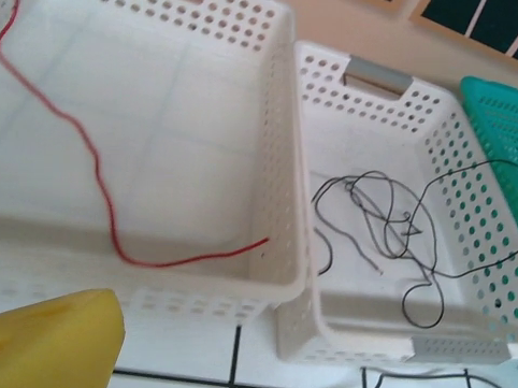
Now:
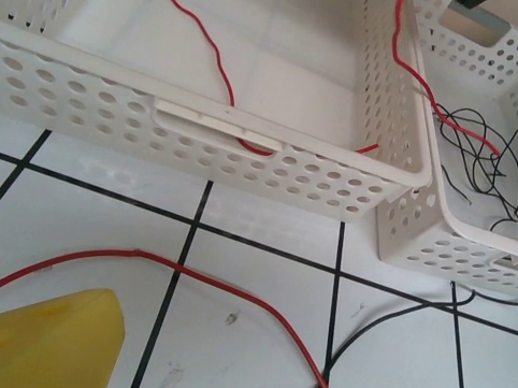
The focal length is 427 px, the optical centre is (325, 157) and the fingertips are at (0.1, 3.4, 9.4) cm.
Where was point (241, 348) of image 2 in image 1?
out of view
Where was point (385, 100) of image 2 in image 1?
[275, 187]
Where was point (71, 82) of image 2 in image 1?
out of view
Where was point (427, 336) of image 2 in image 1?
out of view
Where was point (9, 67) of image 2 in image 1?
out of view
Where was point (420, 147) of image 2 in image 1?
[297, 250]
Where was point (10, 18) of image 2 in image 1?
out of view
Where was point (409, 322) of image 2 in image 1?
out of view
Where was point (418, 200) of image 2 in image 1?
[300, 305]
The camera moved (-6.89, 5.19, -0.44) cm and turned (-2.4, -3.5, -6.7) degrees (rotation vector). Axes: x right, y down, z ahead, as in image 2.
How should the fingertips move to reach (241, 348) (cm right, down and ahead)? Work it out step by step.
In image 1: out of view, so can't triangulate
Depth ≈ 23.2 cm
Right of the camera = (x - centre x) × depth / focal length = (241 - 325) × 23.2 / 427 = -4.6 cm
Down from the camera = (y - centre y) × depth / focal length = (348 - 157) × 23.2 / 427 = 10.4 cm
From the fingertips = (right, down, depth) - fingertips = (-4.6, 10.4, 23.2) - (0.1, 3.4, 9.4) = (-4.7, 7.0, 13.8) cm
Would closing now pinch that exact spot? no
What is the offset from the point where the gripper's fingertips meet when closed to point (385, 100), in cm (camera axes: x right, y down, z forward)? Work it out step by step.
In image 1: (275, 187)
Lens distortion: small
Corrected for the turn = (275, 187) rotated by (2.4, 3.5, 6.7) degrees = (299, 165)
Disparity in x = 299 - 385 = -86 px
Pixels from centre = 299 - 325 = -26 px
Depth = (focal length × move right - pixels from centre × move ahead) / disparity = (427 × (-6.89) - (-26) × (-0.44)) / (-86) = (-2942.03 - 11.44) / (-86) = -2953.47 / (-86) = 34.3 cm
Right of the camera = (x - centre x) × depth / focal length = (385 - 325) × 34.3 / 427 = 4.8 cm
Down from the camera = (y - centre y) × depth / focal length = (100 - 157) × 34.3 / 427 = -4.6 cm
From the fingertips = (right, down, depth) - fingertips = (4.8, -4.6, 34.3) - (0.1, 3.4, 9.4) = (4.7, -8.0, 24.9) cm
Would closing now pinch that exact spot? no
